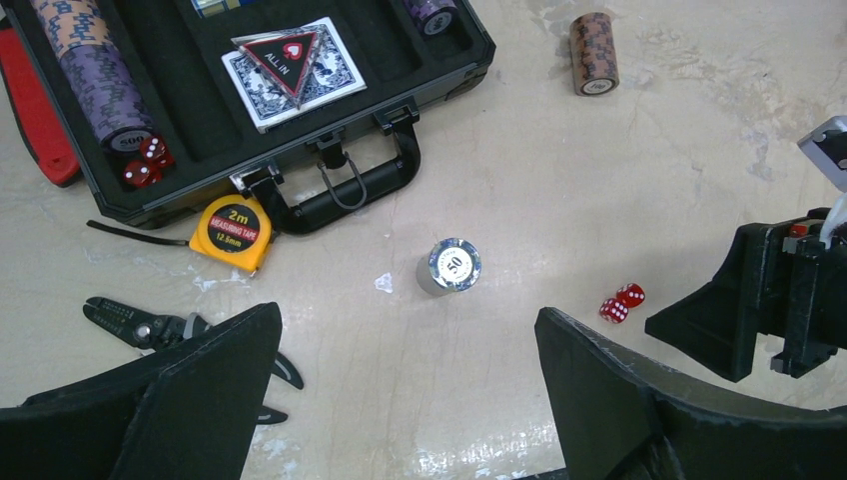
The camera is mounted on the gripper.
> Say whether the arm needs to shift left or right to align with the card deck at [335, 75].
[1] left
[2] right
[1] left
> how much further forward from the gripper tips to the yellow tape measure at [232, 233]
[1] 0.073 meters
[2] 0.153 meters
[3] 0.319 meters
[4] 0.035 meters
[2] 0.153 meters
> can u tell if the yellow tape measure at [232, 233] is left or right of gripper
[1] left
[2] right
[1] left
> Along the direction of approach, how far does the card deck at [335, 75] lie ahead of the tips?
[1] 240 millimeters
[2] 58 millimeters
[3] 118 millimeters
[1] 240 millimeters
